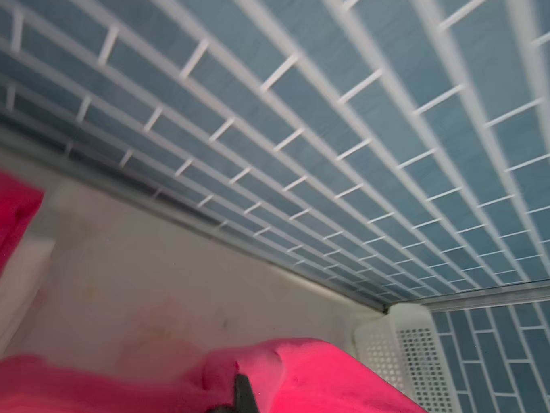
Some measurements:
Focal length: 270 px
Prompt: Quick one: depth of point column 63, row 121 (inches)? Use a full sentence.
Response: Along the camera's viewing axis, point column 63, row 121 is 10.8in out.

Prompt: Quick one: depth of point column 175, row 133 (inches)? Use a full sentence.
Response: Along the camera's viewing axis, point column 175, row 133 is 11.7in out.

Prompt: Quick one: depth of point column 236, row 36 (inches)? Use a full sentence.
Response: Along the camera's viewing axis, point column 236, row 36 is 8.6in out.

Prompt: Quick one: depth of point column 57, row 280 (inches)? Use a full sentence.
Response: Along the camera's viewing axis, point column 57, row 280 is 9.6in out.

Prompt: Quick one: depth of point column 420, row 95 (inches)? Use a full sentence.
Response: Along the camera's viewing axis, point column 420, row 95 is 10.8in out.

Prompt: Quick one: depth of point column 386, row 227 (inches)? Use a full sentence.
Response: Along the camera's viewing axis, point column 386, row 227 is 18.8in out.

